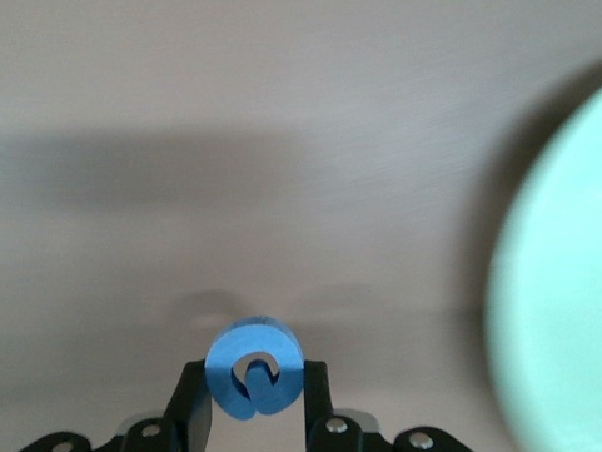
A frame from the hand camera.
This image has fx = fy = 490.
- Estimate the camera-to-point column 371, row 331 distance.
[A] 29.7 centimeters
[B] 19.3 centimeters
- [B] 19.3 centimeters
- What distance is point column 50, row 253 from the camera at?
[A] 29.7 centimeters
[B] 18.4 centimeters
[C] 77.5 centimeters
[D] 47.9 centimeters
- [B] 18.4 centimeters
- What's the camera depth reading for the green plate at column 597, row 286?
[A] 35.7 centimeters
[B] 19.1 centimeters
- [B] 19.1 centimeters
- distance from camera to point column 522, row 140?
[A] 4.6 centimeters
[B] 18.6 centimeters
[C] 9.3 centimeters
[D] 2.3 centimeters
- [B] 18.6 centimeters
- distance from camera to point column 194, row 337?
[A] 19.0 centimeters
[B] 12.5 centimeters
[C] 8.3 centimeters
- [A] 19.0 centimeters
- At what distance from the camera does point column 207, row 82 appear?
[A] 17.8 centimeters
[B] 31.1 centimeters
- [A] 17.8 centimeters
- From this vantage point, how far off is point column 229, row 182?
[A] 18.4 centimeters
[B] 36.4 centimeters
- [A] 18.4 centimeters
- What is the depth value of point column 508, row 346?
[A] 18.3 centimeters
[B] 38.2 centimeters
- [A] 18.3 centimeters
